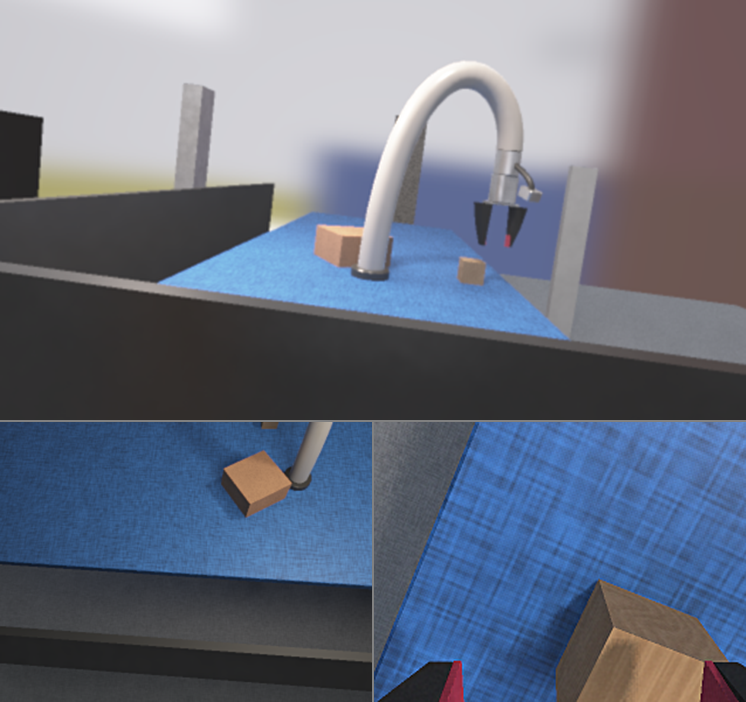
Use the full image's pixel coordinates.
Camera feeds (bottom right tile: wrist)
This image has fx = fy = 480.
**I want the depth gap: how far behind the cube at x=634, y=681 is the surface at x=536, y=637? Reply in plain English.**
0.053 m more distance.

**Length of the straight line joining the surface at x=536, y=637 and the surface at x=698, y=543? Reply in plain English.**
Roughly 0.091 m in a straight line.

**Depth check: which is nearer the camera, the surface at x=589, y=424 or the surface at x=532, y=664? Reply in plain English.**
It's the surface at x=589, y=424.

